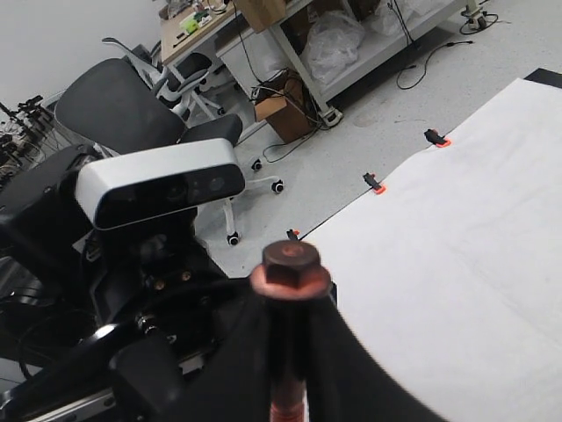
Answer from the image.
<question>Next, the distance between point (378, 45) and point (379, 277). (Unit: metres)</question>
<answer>About 2.20m.</answer>
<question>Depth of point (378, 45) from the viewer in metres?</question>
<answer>About 2.53m.</answer>
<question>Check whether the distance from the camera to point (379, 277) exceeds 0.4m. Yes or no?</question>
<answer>Yes.</answer>
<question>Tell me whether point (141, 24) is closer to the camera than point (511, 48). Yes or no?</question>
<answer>No.</answer>
